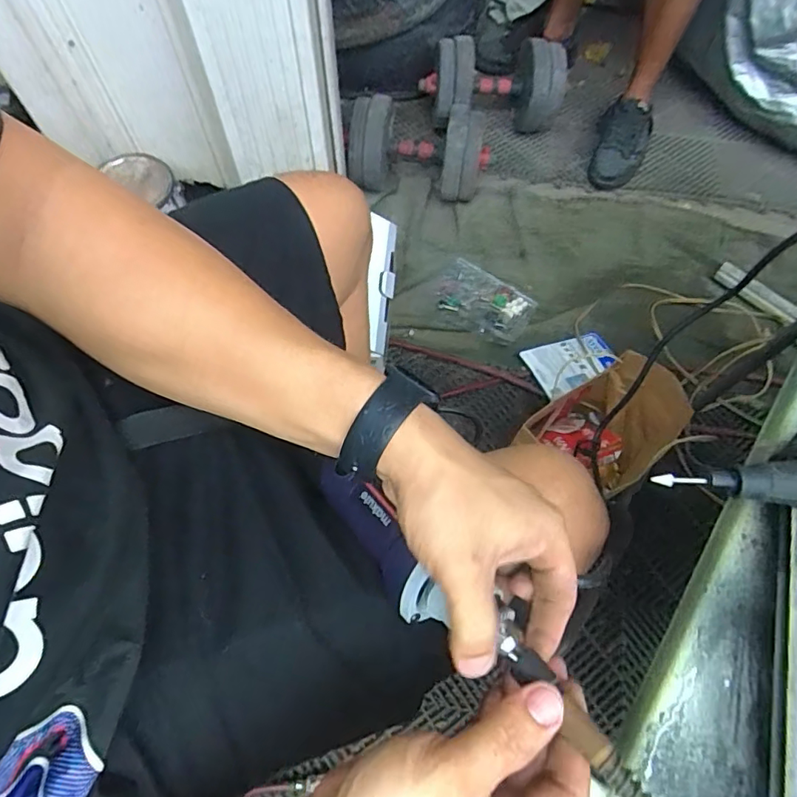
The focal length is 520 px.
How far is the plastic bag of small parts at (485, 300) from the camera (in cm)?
108.0
